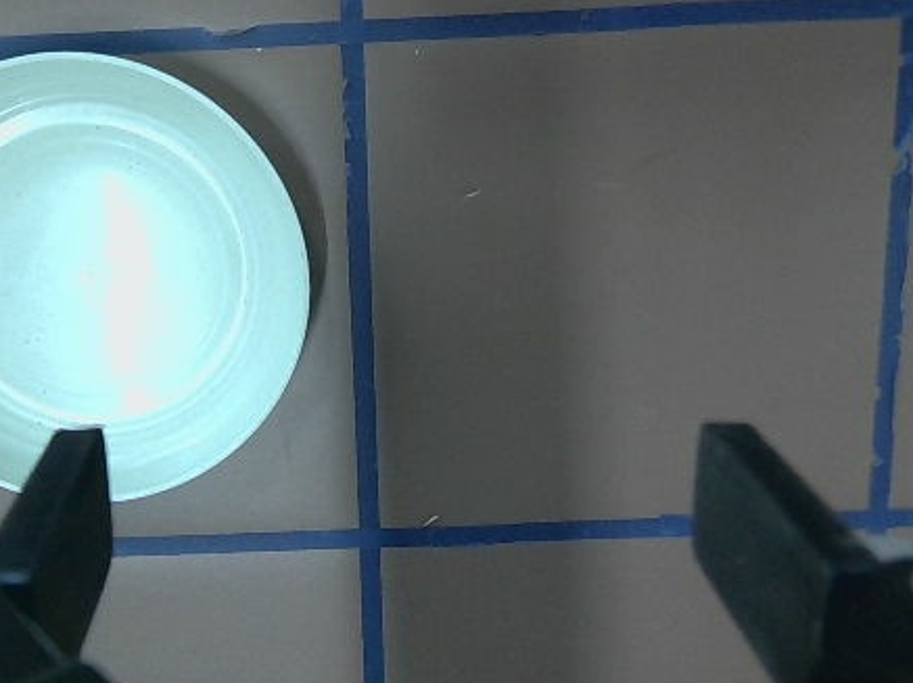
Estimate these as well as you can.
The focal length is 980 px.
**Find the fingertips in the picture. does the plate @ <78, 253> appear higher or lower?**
higher

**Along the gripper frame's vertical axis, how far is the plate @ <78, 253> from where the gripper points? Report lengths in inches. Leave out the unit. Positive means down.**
1.5

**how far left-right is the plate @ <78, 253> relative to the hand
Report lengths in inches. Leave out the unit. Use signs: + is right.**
-5.1

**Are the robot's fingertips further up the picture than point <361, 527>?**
yes

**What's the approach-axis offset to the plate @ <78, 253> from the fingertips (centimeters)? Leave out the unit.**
27.2

